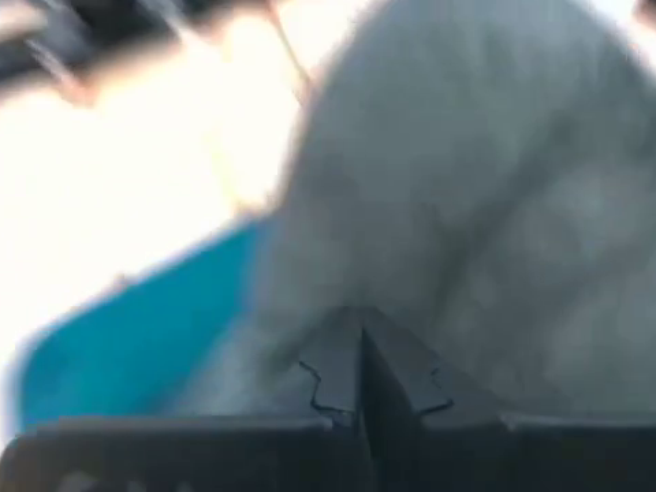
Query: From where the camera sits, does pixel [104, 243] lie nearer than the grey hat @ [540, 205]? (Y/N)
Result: N
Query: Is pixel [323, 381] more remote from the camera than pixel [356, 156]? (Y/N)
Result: N
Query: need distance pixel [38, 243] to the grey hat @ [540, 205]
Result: about 10.6 inches
